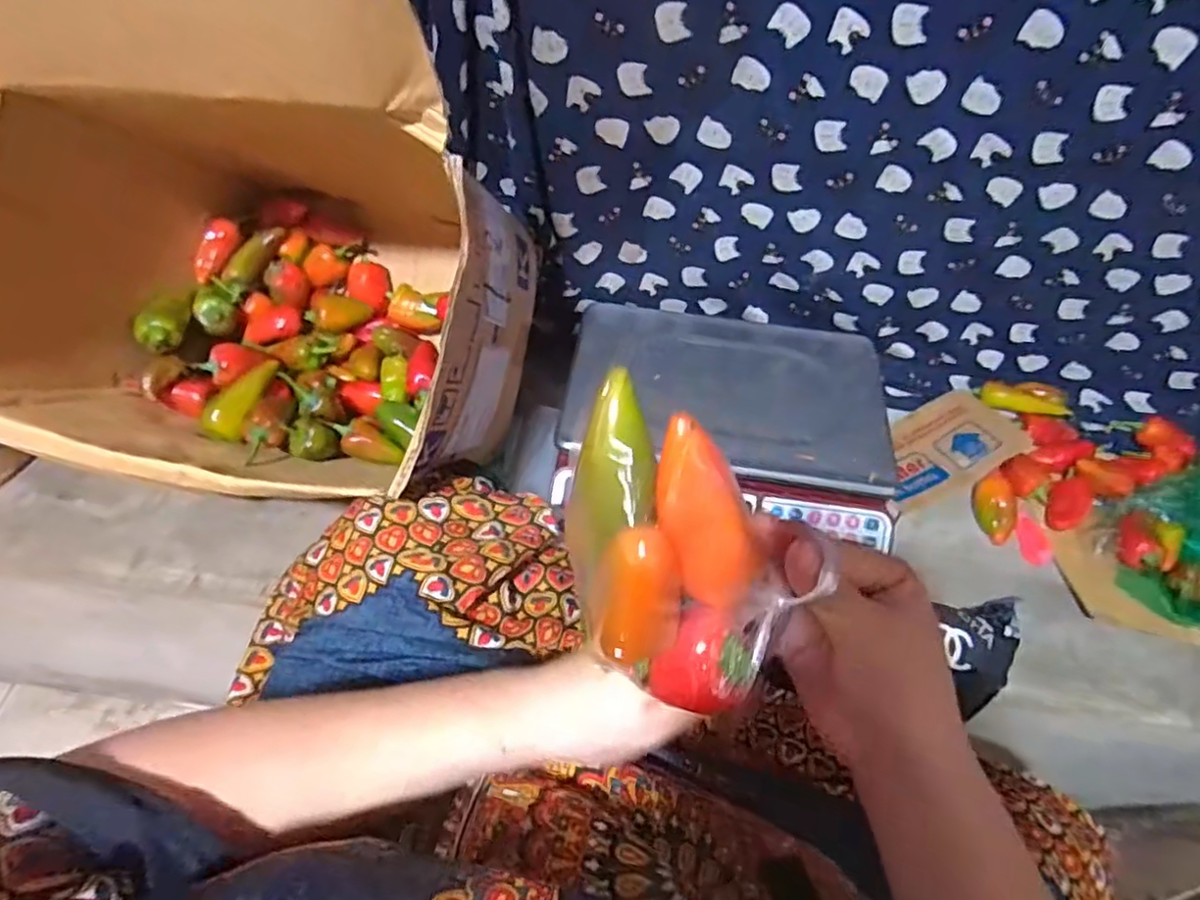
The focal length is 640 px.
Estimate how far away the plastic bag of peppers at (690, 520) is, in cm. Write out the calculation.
Opposite edges: (597, 392), (836, 588)
True size ~ 12.4 cm
Size in the image = sqrt((836 - 597)**2 + (588 - 392)**2) = 309 px
Depth = focal length * true size / size in the image = 640 * 12.4 / 309 = 25.7 cm
